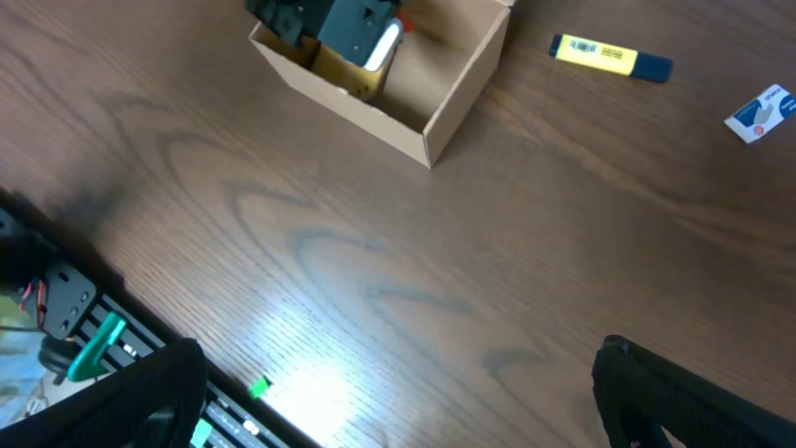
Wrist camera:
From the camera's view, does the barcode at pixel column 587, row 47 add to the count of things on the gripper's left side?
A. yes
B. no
B. no
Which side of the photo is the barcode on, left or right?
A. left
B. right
B. right
